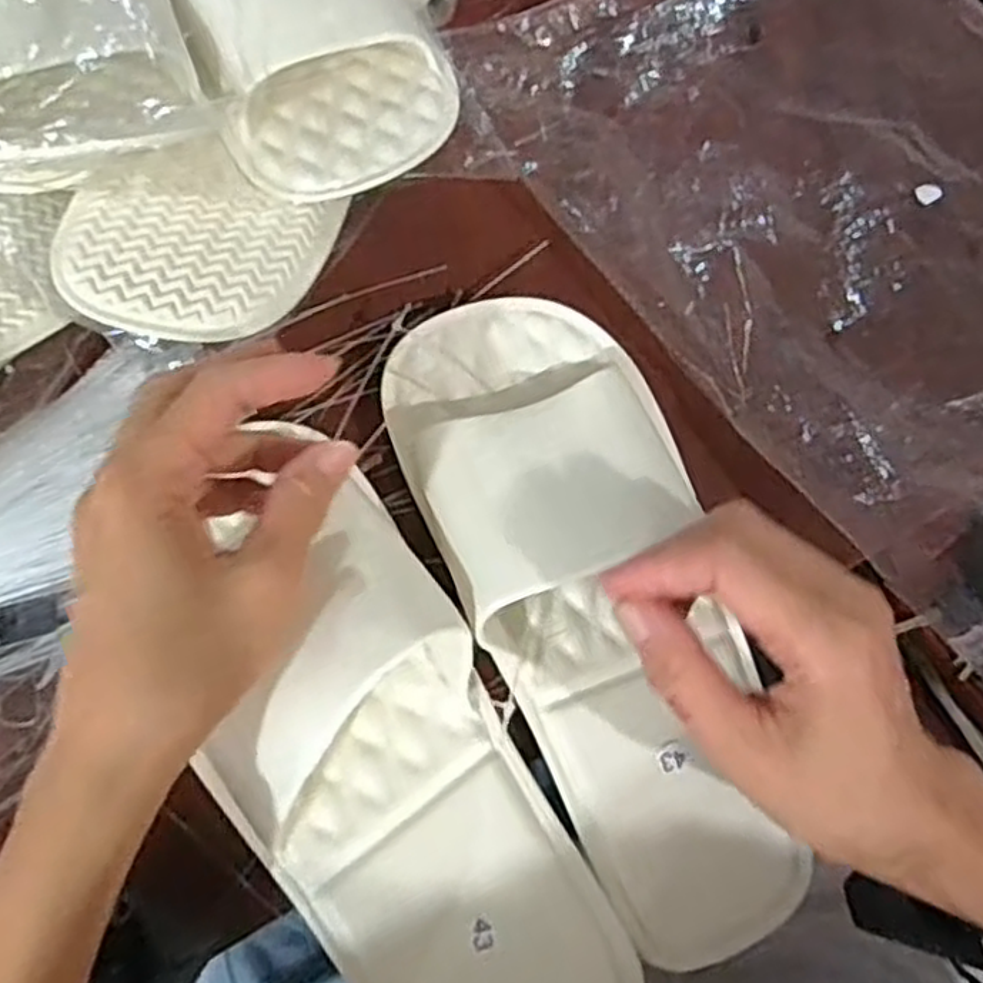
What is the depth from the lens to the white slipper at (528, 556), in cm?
35.3
